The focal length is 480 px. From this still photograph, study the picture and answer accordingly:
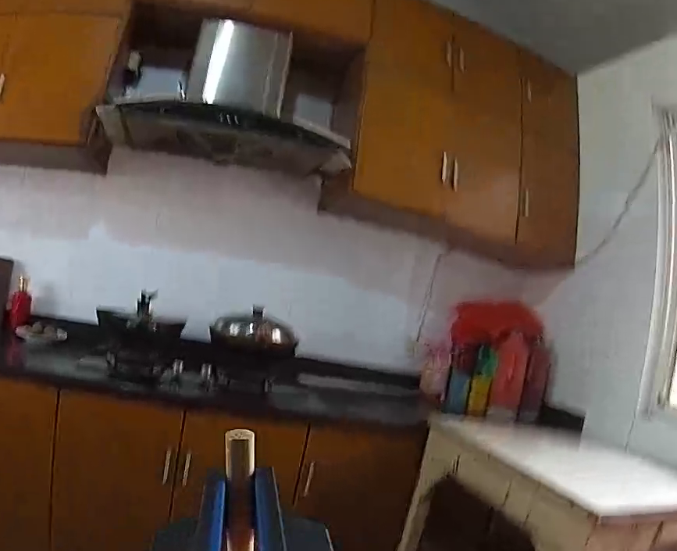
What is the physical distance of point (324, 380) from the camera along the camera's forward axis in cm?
192.7

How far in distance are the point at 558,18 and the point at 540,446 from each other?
5.537 ft

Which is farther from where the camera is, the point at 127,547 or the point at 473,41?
the point at 473,41

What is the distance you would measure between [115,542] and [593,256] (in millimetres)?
2107

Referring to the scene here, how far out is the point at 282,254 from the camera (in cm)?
192.6

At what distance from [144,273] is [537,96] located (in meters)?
1.86

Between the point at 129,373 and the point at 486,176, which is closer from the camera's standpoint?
the point at 129,373

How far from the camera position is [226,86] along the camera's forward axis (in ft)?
5.15

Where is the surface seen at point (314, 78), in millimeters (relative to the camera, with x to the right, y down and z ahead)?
(-72, -868, 2001)

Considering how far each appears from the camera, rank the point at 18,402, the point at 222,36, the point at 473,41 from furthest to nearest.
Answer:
the point at 473,41 → the point at 222,36 → the point at 18,402

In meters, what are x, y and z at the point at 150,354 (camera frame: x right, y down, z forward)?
(-0.604, 0.247, 1.456)

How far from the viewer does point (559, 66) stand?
2.04m

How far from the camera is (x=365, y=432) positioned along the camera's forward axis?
1.42 m

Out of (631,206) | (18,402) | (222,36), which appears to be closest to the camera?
(18,402)

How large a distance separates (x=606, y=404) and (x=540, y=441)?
0.50m

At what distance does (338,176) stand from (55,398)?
1.23 metres

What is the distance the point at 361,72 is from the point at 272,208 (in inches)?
25.80

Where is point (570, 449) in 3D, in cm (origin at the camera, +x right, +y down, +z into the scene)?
(75.5, 49.6, 132.5)

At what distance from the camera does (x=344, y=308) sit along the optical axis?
2.00m

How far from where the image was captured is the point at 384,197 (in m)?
1.68

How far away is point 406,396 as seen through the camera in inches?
76.90

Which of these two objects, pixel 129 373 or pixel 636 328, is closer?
pixel 129 373

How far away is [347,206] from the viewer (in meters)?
1.83
